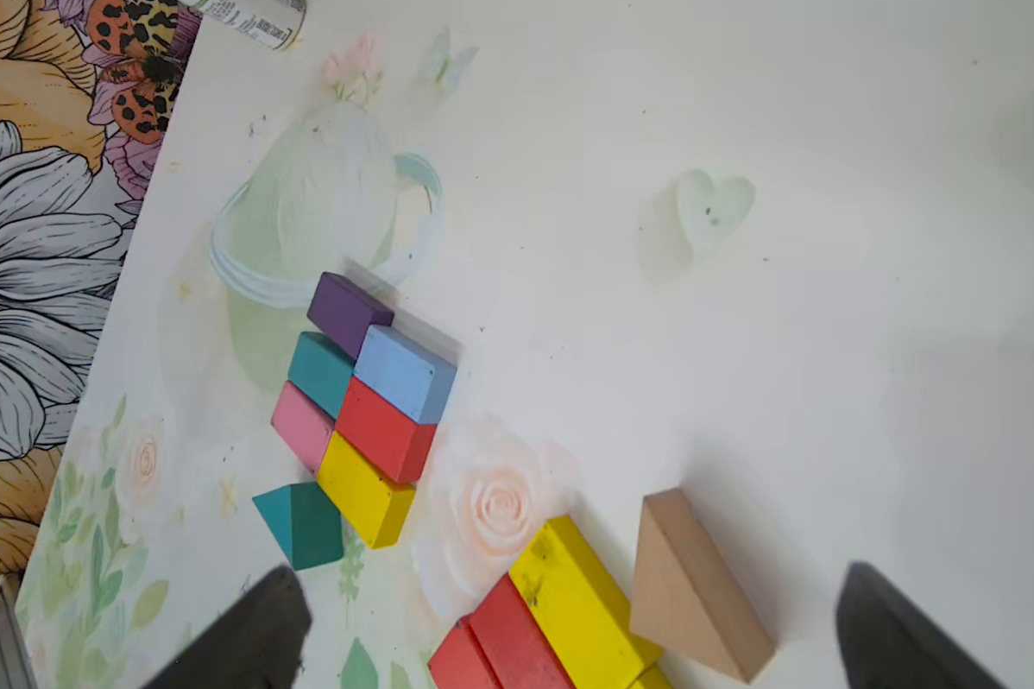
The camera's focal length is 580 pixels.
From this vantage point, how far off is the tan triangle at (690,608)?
18.2cm
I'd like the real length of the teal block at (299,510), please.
4.5cm
